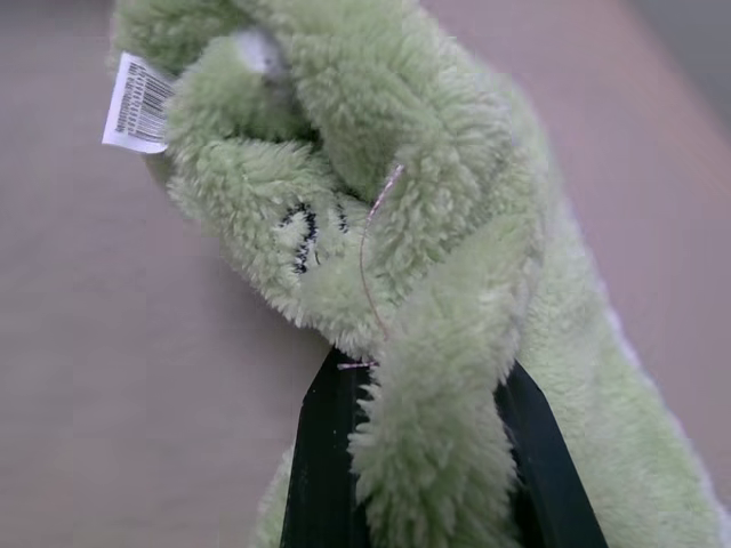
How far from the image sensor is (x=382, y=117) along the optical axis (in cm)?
6.8

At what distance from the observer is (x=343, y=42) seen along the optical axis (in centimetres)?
6.7

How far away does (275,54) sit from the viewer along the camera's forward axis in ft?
0.228

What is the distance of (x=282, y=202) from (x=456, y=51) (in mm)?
37

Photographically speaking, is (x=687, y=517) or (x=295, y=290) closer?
(x=295, y=290)

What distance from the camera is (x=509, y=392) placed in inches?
2.55

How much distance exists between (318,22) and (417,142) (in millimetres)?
23

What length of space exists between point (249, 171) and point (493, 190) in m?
0.040

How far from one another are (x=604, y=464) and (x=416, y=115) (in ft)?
0.294

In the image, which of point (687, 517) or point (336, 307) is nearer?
point (336, 307)

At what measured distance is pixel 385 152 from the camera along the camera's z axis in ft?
0.234

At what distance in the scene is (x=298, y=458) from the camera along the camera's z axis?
0.197 ft

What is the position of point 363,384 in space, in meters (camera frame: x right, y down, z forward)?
(0.001, 0.016, 0.065)

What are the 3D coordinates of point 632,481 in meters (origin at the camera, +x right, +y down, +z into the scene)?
(0.064, 0.049, 0.104)

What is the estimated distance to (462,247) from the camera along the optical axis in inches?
2.69

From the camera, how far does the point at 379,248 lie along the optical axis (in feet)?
0.239

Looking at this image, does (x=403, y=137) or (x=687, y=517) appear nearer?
(x=403, y=137)

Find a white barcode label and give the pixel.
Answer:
[135, 105]
